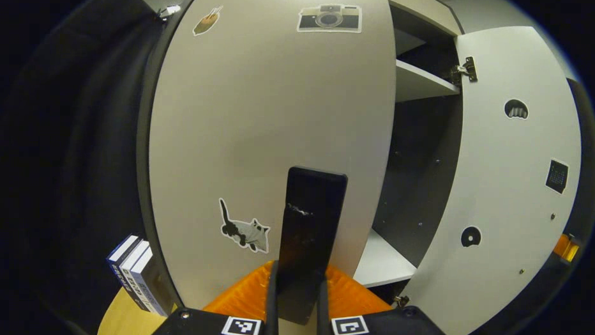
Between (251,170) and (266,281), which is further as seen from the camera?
(251,170)

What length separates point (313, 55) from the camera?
12.2 centimetres

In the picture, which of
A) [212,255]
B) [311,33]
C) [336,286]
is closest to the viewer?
[336,286]

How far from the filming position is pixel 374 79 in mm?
118

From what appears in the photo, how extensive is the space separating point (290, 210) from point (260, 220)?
0.051m

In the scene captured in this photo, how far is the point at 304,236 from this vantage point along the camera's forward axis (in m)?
0.099

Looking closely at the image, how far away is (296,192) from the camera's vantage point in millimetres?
97

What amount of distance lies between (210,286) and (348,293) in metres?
0.153

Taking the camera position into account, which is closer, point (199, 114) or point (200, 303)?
point (199, 114)

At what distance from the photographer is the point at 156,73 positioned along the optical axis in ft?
0.452

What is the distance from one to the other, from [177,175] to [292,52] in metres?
0.138

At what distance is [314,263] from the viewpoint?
0.101m

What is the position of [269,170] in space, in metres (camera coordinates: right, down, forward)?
(-0.018, 0.002, 0.135)

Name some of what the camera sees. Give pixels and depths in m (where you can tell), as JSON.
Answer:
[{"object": "shoe cabinet", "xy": [419, 6]}, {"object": "cat sticker", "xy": [244, 232], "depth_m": 0.144}, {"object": "shelf", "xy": [422, 82]}, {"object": "cabinet floor", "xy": [381, 258]}, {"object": "small sticker", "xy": [207, 21]}, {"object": "hinge", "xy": [466, 69]}]

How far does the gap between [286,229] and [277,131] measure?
0.229 ft

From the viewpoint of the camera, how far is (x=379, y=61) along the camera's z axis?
0.379 ft

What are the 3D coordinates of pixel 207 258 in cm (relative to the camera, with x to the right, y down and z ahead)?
(-8.1, 9.3, 15.5)

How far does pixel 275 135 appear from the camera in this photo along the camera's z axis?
0.131m
